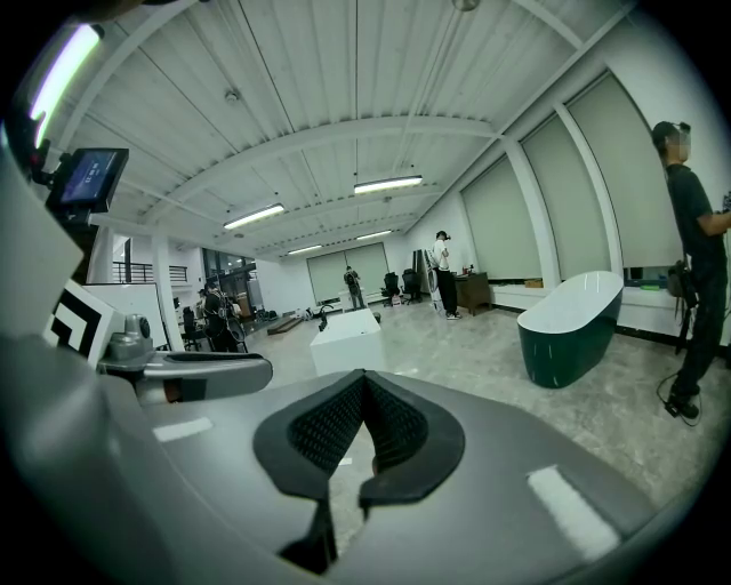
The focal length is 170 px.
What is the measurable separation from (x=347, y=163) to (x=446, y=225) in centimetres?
292.2

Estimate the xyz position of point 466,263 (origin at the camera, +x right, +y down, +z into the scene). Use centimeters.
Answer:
(228.4, -48.7, 362.6)

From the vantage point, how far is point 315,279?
5.129 meters

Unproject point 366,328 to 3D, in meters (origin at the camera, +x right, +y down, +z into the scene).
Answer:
(-0.013, 0.470, 1.802)

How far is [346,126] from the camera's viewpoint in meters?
1.498

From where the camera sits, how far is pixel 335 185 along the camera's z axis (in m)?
2.818

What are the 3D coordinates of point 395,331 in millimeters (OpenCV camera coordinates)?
(536, 894, 3150)

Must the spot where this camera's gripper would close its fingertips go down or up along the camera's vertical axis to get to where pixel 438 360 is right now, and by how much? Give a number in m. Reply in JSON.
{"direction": "down", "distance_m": 0.823}

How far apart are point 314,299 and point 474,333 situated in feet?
14.212

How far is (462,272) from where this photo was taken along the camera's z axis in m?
3.876

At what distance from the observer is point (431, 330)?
2766mm

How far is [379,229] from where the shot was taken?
4853 millimetres

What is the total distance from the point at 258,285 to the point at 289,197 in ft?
11.623

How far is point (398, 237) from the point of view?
530.5 cm

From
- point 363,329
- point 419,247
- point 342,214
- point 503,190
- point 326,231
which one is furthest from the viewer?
point 419,247

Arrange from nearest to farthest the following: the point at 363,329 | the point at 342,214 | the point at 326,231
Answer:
the point at 363,329, the point at 342,214, the point at 326,231

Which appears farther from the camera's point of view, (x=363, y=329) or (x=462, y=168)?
(x=462, y=168)

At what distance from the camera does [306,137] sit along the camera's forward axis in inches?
58.40

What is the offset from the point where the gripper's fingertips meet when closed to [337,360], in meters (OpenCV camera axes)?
(-0.290, 0.704, 1.510)

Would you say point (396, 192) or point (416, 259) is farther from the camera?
point (416, 259)

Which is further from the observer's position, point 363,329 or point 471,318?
point 471,318

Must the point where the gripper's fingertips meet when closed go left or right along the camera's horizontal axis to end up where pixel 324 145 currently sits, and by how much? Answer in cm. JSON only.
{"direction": "left", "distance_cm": 53.5}

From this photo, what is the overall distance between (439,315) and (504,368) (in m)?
2.208

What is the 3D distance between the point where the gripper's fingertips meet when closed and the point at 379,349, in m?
1.652

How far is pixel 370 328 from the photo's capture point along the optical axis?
1.774 meters

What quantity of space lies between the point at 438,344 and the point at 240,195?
3765mm

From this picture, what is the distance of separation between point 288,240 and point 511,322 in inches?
212.85
